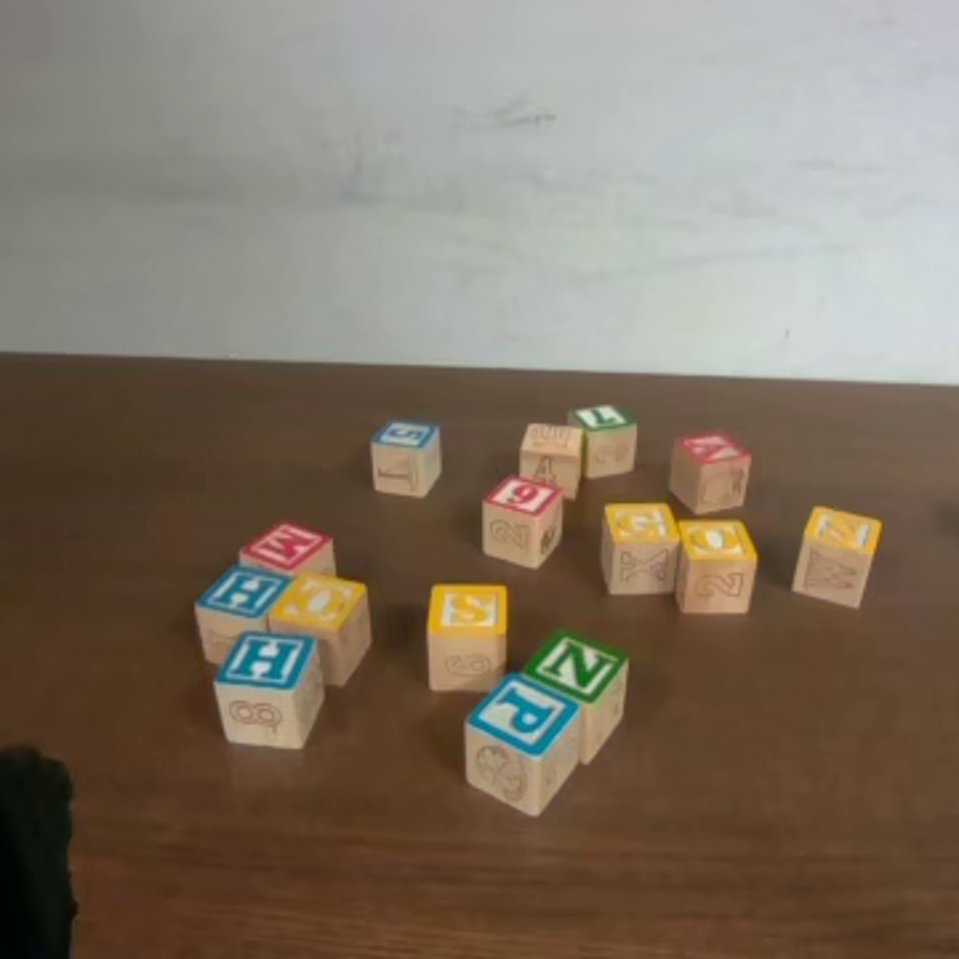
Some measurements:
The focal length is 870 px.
<question>If the frame were rotated by one half-turn, where would the yellow-faced cube at pixel (x=840, y=542) sit relative to the blue-faced cube at pixel (x=270, y=693), left or right?</question>
<answer>left</answer>
<question>Printing this photo line by line beginning at the top, would the yellow-faced cube at pixel (x=840, y=542) start printing later than the blue-faced cube at pixel (x=270, y=693)?</question>
<answer>no</answer>
<question>A tight bounding box around the blue-faced cube at pixel (x=270, y=693) must grow to also include the yellow-faced cube at pixel (x=840, y=542). Which side edge has to be pushed outward, the left or right one?</question>
<answer>right</answer>
